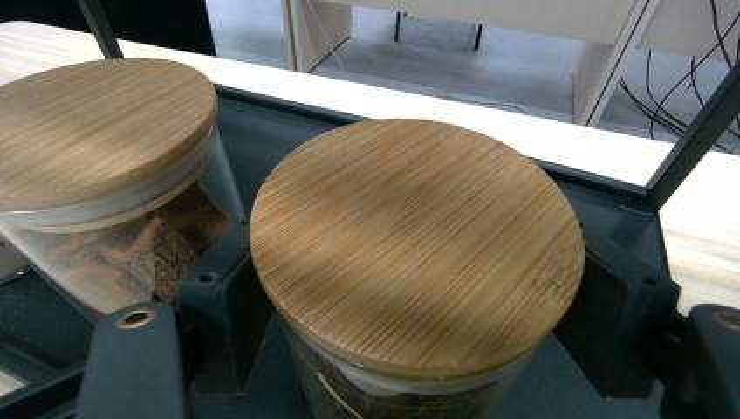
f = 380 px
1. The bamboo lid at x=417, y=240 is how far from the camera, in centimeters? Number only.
6.3
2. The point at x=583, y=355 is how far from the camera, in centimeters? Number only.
7.5
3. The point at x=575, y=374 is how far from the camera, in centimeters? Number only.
14.3
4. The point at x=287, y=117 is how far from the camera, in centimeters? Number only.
26.0
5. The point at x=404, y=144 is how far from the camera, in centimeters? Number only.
8.2
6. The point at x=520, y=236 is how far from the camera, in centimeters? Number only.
6.5
